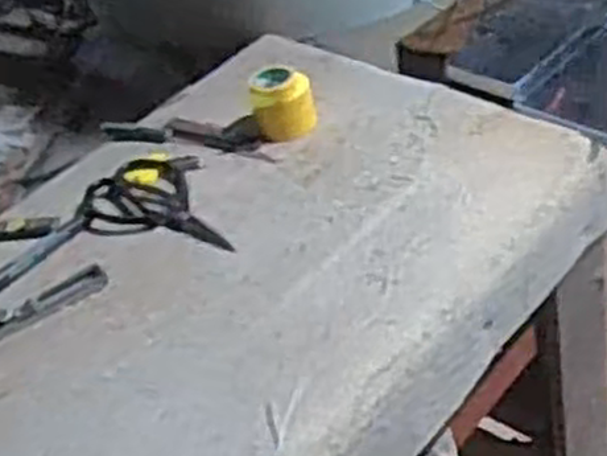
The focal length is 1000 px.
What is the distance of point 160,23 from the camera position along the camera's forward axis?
1.472 metres

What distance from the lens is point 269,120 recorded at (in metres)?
1.101

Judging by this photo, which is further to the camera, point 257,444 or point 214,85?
point 214,85

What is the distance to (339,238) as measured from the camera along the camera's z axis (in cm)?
96.2

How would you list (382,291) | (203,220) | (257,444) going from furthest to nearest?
1. (203,220)
2. (382,291)
3. (257,444)

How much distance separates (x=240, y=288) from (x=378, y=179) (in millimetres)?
185

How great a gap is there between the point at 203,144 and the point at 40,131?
1.650 m

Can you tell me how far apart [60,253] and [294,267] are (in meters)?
0.248

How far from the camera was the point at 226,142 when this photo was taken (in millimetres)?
1114

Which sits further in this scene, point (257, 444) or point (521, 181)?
point (521, 181)

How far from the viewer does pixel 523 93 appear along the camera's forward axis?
1.095 metres

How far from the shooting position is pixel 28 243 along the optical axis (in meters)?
1.040

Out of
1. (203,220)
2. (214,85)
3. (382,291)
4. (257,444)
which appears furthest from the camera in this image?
(214,85)

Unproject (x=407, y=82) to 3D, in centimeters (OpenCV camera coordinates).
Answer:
(12.2, -17.1, 116.3)

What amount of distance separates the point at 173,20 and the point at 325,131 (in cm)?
45.0

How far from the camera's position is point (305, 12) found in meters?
1.394

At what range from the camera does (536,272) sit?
0.938 meters

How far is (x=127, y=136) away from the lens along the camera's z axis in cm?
114.4

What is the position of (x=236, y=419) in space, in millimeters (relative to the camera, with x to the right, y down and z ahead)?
(-51, 151, 824)

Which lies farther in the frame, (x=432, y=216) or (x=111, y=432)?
(x=432, y=216)

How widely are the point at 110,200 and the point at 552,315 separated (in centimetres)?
47.9

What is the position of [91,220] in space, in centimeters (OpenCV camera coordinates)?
(-21.4, -1.0, 106.4)

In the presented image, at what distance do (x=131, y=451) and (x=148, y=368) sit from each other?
88mm
